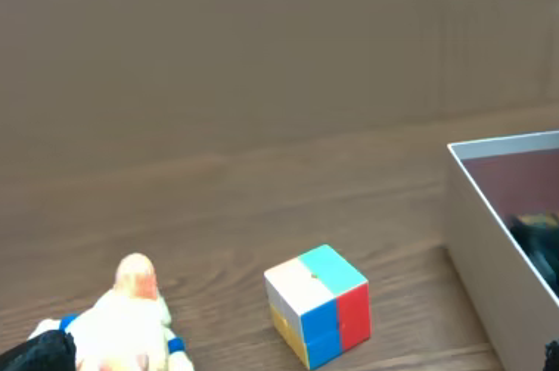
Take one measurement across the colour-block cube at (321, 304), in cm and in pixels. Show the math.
Actual size ~ 6.6 cm
Edge pixels: (295, 258), (346, 349)
Apparent size = sqrt((346 - 295)**2 + (349 - 258)**2) = 104 px
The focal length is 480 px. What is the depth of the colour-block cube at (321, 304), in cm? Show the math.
Depth = focal length * actual size / apparent size = 480 * 6.6 / 104 = 30.5 cm
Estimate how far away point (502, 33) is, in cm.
58.7
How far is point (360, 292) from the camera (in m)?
0.291
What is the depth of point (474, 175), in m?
0.366
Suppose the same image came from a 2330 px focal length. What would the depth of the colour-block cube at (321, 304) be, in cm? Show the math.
Depth = focal length * actual size / apparent size = 2330 * 6.6 / 104 = 147.9 cm
